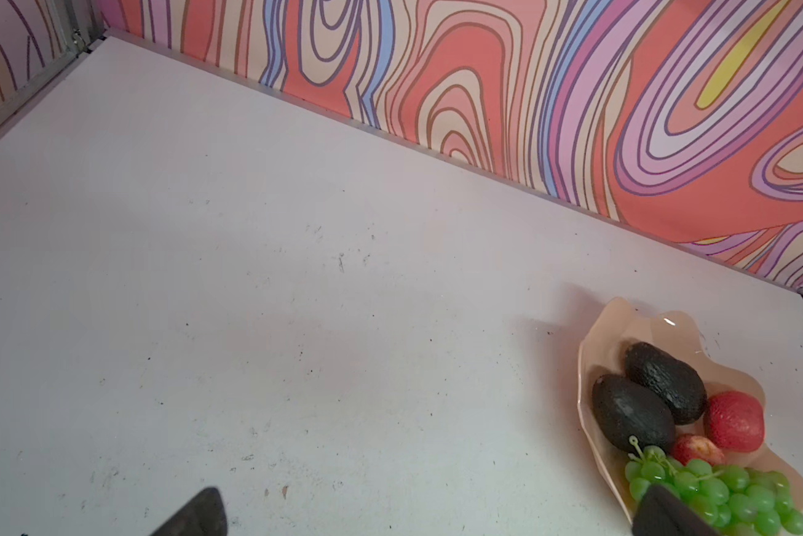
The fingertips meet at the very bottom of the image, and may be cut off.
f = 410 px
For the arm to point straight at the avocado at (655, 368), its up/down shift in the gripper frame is 0.176 m down.
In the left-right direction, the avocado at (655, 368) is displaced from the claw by 0.236 m right.
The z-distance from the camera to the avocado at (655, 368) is 0.418 m.
